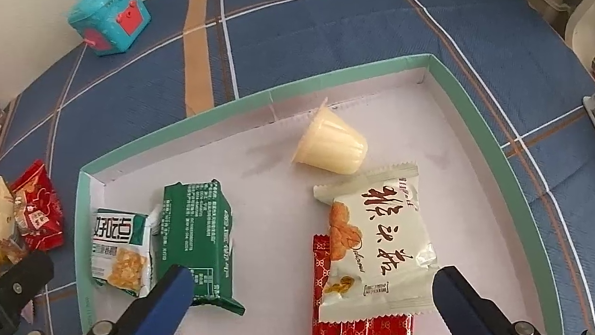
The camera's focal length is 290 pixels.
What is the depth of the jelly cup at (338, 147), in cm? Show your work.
True size ≈ 3.8 cm
Edges: (305, 129), (363, 161)
Size in pixels = √((363 − 305)² + (161 − 129)²) = 66 px
Depth = focal length × true size ÷ size in pixels = 290 × 3.8 ÷ 66 = 16.7 cm
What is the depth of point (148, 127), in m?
0.22
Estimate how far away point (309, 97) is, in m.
0.19
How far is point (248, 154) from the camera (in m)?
0.20
